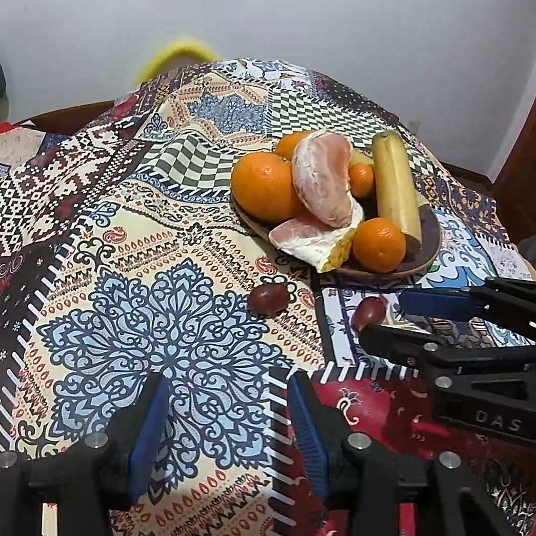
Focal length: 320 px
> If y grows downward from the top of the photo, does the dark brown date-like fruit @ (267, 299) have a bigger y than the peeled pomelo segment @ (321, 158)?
yes
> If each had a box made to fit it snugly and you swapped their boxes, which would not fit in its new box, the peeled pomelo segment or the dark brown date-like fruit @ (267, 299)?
the peeled pomelo segment
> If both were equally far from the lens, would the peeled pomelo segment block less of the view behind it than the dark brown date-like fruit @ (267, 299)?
no
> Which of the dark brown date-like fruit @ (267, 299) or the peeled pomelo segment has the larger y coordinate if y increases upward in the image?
the peeled pomelo segment
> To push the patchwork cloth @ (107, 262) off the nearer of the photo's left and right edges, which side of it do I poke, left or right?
right
